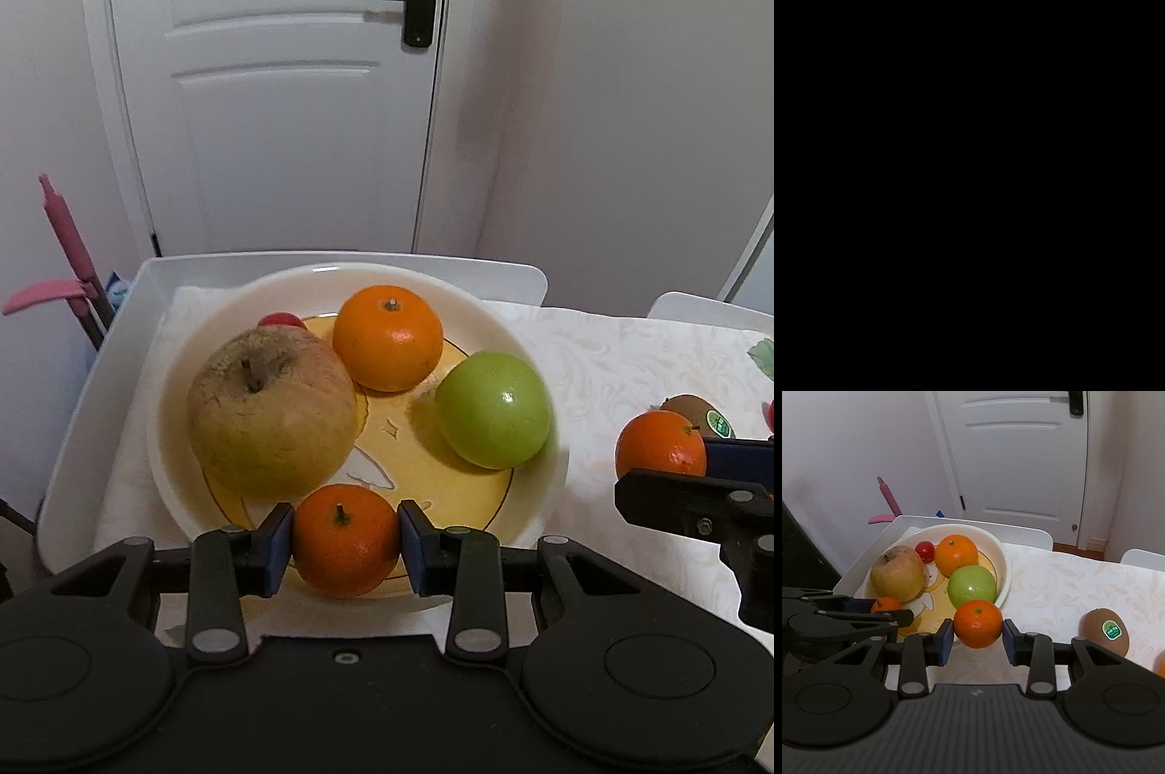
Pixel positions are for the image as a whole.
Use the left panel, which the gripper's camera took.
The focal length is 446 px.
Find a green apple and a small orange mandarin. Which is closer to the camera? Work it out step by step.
Green apple: at (493, 408), depth ≈ 18.1 cm
Small orange mandarin: at (345, 540), depth ≈ 12.7 cm
Compare the depths: 12.7 < 18.1
Closer to the camera: small orange mandarin
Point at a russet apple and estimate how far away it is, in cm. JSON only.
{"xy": [274, 413], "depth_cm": 15.6}
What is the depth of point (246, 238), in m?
1.188
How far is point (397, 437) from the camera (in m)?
0.225
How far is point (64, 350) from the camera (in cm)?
83.3
